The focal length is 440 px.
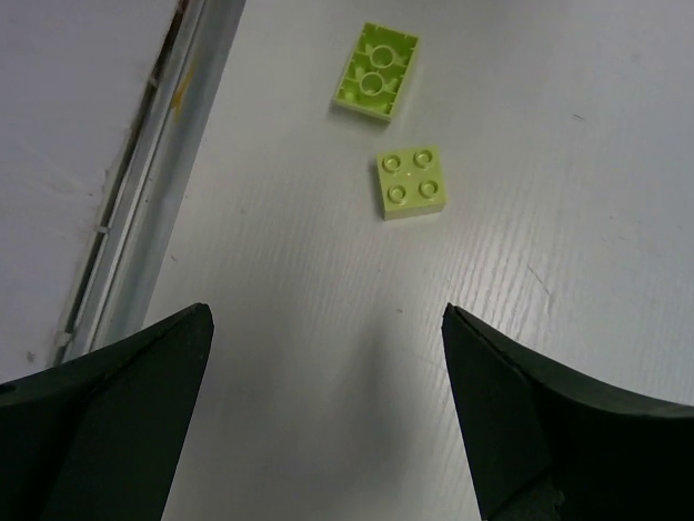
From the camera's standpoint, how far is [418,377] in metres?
0.223

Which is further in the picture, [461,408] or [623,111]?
[623,111]

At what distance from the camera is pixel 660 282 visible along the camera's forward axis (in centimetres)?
22.2

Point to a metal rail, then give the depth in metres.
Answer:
(156, 183), 0.255 metres

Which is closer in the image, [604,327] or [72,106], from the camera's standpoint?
[604,327]

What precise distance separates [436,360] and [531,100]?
152 mm

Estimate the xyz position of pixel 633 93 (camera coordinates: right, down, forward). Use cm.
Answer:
(15.7, -9.1, 23.8)

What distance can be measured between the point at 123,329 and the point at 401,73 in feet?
0.677

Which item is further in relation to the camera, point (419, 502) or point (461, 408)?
point (419, 502)

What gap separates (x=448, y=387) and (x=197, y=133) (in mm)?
200

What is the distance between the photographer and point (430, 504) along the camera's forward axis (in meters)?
0.214

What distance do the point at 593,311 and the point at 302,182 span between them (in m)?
0.168

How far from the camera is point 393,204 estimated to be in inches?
8.60

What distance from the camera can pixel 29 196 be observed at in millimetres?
247

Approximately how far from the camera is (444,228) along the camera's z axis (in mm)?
234

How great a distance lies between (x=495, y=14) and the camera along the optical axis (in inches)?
9.83

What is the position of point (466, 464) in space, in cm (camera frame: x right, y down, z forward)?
(6.0, 10.2, 21.5)

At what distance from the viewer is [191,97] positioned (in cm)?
26.0
